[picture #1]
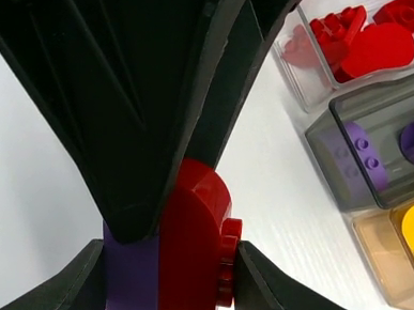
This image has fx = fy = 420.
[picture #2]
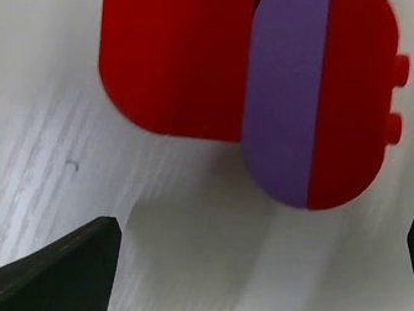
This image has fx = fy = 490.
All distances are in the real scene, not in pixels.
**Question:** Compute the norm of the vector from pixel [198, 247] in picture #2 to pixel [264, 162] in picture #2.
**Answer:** 4.8 centimetres.

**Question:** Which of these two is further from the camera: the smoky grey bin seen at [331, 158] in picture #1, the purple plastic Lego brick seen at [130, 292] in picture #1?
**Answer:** The smoky grey bin.

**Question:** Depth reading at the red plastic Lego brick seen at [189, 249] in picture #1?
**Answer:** 12.7 centimetres.

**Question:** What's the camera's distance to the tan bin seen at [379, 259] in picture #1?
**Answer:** 31.2 centimetres.

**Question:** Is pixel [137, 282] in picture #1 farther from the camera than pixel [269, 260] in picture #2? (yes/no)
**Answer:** No.

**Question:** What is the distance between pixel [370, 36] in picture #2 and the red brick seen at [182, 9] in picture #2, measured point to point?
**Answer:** 4.8 centimetres.

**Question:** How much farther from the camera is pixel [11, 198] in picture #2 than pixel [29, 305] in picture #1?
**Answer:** 8.3 centimetres.

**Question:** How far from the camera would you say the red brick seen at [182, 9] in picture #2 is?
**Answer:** 12.5 centimetres.

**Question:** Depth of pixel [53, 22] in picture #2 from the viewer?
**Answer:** 16.0 centimetres.

